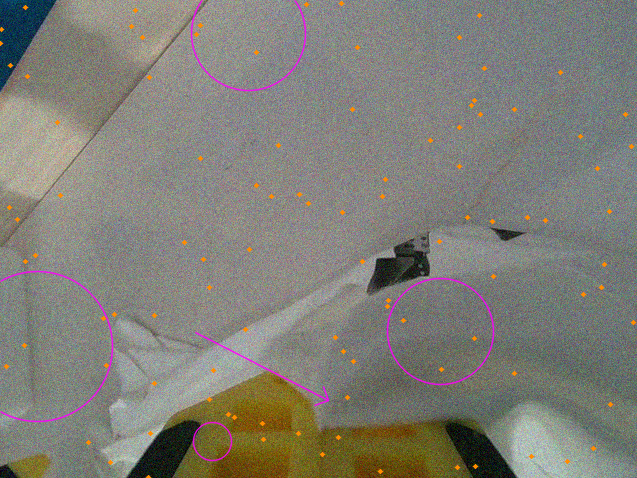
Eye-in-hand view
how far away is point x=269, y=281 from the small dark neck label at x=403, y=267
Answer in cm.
Best guess: 13.6 cm.

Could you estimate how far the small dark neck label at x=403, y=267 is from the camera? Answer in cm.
Depth: 28.7 cm.

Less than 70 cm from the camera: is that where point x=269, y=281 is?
yes

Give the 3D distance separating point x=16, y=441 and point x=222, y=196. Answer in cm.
~56.2 cm

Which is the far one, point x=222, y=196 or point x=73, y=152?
The more distant is point x=73, y=152.

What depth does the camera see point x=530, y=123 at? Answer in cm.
That's 25.9 cm.

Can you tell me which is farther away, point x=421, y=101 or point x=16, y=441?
Point x=16, y=441.

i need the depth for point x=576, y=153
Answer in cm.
That's 24.2 cm.

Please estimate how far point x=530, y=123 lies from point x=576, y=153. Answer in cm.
Best guess: 3.5 cm.

